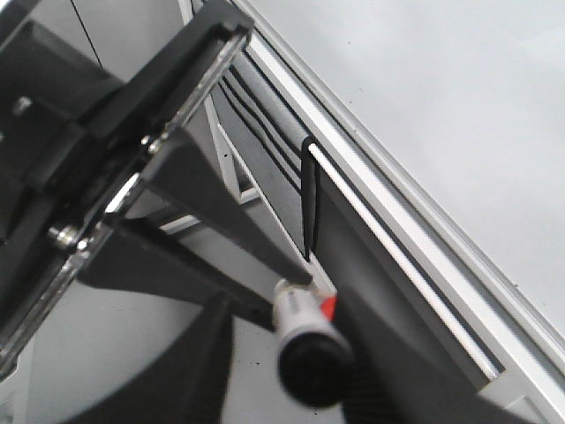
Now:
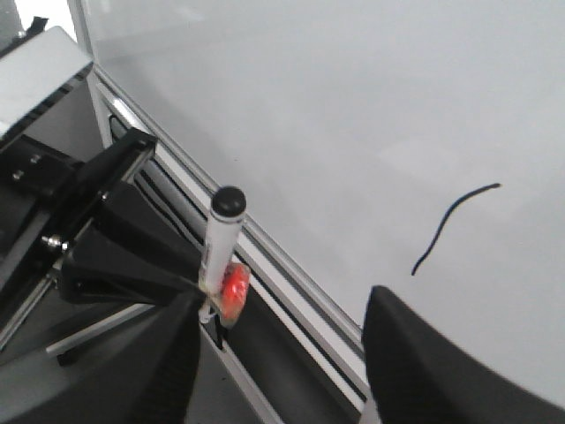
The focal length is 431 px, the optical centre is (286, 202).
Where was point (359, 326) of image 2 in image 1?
[514, 285]
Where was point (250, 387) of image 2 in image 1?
hidden
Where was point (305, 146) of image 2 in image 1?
[482, 16]
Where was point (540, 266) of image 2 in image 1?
out of view
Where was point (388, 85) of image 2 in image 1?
out of view
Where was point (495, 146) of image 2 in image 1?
out of view
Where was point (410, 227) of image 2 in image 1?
out of view
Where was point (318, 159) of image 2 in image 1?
[504, 38]
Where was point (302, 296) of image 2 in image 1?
[422, 229]
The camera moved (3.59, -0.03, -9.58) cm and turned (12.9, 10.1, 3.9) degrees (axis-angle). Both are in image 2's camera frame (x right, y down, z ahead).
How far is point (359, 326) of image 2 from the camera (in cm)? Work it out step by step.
Same point in image 1: (514, 285)
Lens distortion: small
Without the rotation = (514, 285) rotated by (-12.9, -10.1, -3.9) degrees = (443, 368)
Shift in x = 443 − 359 = 84 px
Pixels from centre = 443 − 286 = 157 px
Depth = (focal length × move right − pixels from centre × move ahead) ÷ shift = (431 × 3.59 − 157 × (-9.58)) ÷ 84 = (1547.29 − (-1504.06)) ÷ 84 = 3051.35 ÷ 84 = 36.3 cm
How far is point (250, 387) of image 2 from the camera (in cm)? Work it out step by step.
Same point in image 1: hidden, so can't triangulate
Depth by eye ≈ 74.2 cm
